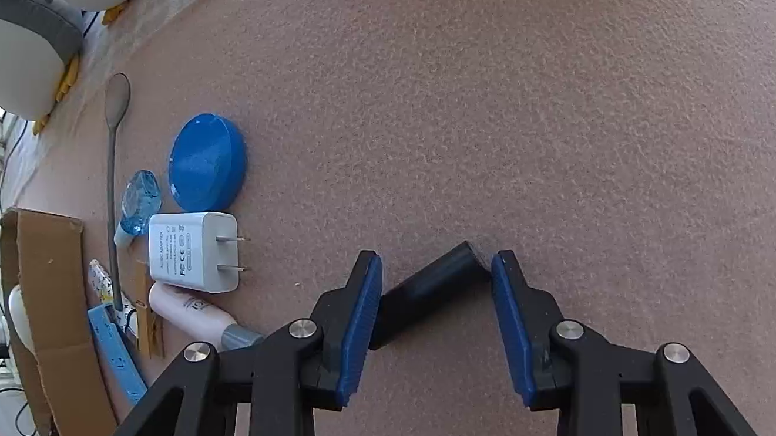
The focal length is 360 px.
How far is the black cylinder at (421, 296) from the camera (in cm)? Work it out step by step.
True size ~ 1.5 cm
Opposite edges: (408, 277), (432, 313)
Apparent size = sqrt((432 - 408)**2 + (313 - 277)**2) = 43 px
Distance from the camera = focal length * true size / apparent size = 360 * 1.5 / 43 = 12.6 cm
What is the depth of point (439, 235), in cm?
13.2
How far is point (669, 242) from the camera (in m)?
0.114
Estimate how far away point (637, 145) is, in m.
0.123
